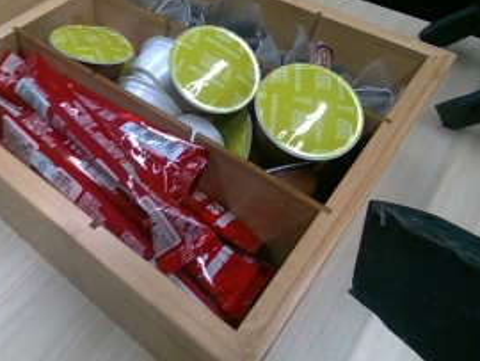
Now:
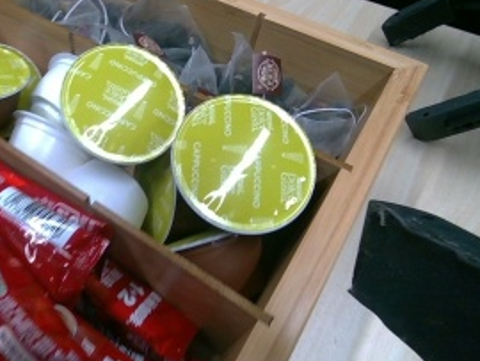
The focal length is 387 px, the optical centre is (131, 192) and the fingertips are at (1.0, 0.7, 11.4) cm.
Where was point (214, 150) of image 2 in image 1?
[287, 100]
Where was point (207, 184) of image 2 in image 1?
[281, 123]
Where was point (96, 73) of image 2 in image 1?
[196, 45]
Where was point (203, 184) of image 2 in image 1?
[278, 123]
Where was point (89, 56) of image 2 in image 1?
[190, 33]
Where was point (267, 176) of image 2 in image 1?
[326, 121]
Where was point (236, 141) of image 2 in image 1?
[304, 95]
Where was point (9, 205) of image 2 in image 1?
[133, 132]
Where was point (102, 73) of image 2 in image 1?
[199, 46]
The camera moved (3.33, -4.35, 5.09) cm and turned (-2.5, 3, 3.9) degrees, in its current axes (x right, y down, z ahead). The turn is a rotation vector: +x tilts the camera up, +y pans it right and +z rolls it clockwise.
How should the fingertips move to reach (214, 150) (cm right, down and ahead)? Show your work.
Match in image 1: (287, 100)
Lens distortion: small
Corrected for the turn = (287, 100) rotated by (2.5, -3, -3.9) degrees = (259, 74)
Disparity in y = 74 - 150 = -76 px
Pixels from centre = 74 - 192 = -118 px
Depth = (focal length × move down - pixels from centre × move ahead) / disparity = (387 × (-4.35) - (-118) × 5.09) / (-76) = (-1683.45 - (-600.62)) / (-76) = -1082.83 / (-76) = 14.2 cm
Right of the camera = (x - centre x) × depth / focal length = (214 - 131) × 14.2 / 387 = 3.0 cm
Down from the camera = (y - centre y) × depth / focal length = (150 - 192) × 14.2 / 387 = -1.5 cm
From the fingertips = (right, down, depth) - fingertips = (3.0, -1.5, 14.2) - (1.0, 0.7, 11.4) = (2.0, -2.2, 2.8) cm
Is that point where the fingertips would close? no
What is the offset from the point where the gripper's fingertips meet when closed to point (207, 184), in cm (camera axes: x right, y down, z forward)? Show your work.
Match in image 1: (281, 123)
Lens distortion: small
Corrected for the turn = (281, 123) rotated by (2.5, -3, -3.9) degrees = (254, 98)
Disparity in y = 98 - 184 = -86 px
Pixels from centre = 98 - 192 = -94 px
Depth = (focal length × move down - pixels from centre × move ahead) / disparity = (387 × (-4.35) - (-94) × 5.09) / (-86) = (-1683.45 - (-478.46)) / (-86) = -1204.99 / (-86) = 14.0 cm
Right of the camera = (x - centre x) × depth / focal length = (207 - 131) × 14.0 / 387 = 2.7 cm
Down from the camera = (y - centre y) × depth / focal length = (184 - 192) × 14.0 / 387 = -0.3 cm
From the fingertips = (right, down, depth) - fingertips = (2.7, -0.3, 14.0) - (1.0, 0.7, 11.4) = (1.7, -1.0, 2.6) cm
Is that point where the fingertips would close? no
